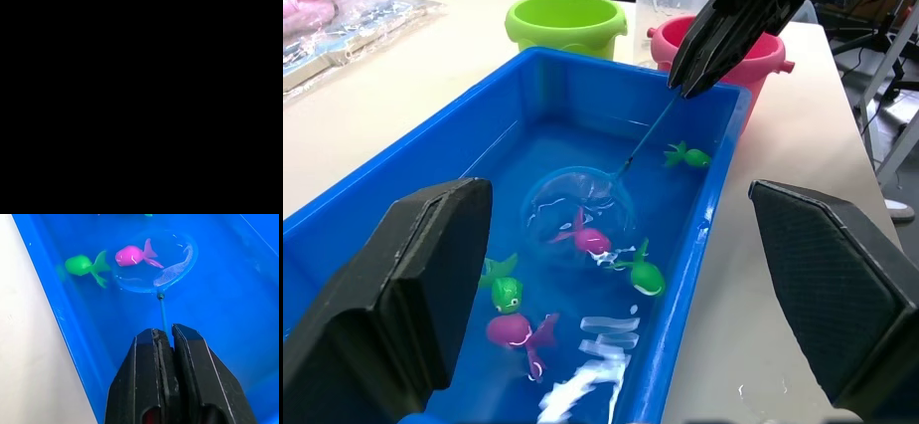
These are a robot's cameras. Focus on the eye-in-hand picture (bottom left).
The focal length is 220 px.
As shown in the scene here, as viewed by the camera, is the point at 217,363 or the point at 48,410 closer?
the point at 217,363

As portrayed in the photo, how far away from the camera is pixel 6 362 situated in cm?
17.4

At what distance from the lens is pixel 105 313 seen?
176mm

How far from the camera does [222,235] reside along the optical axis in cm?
19.8

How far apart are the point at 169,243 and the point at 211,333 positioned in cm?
8.6

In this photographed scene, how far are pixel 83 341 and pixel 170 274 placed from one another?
0.309ft

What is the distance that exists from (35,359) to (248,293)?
0.18 m

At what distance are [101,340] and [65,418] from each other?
0.06 meters

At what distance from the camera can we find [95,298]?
181 millimetres

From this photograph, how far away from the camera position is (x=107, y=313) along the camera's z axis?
176 millimetres

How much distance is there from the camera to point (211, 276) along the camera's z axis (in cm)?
18.4

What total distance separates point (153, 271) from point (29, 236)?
0.09m

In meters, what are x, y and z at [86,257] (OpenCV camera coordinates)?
(-0.043, -0.051, 0.184)

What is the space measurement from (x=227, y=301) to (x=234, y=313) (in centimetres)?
1.0

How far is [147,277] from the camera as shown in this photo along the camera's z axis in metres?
0.18

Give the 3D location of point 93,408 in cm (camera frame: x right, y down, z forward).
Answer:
(-2.2, 4.3, 11.0)

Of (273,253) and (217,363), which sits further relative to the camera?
(273,253)

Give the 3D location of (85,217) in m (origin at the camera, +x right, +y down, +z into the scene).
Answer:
(-0.050, -0.095, 0.207)

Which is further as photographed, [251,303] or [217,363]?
[251,303]

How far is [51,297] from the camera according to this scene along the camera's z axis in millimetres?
131

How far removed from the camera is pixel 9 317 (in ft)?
0.61
